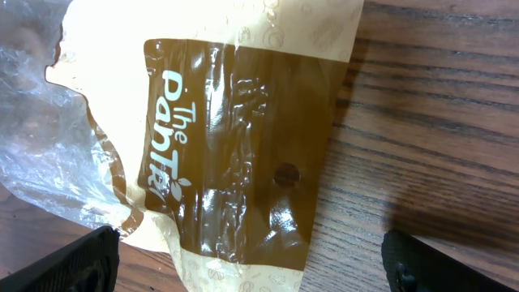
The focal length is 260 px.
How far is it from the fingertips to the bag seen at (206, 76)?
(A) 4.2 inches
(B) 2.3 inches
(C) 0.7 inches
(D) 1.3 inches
(B) 2.3 inches
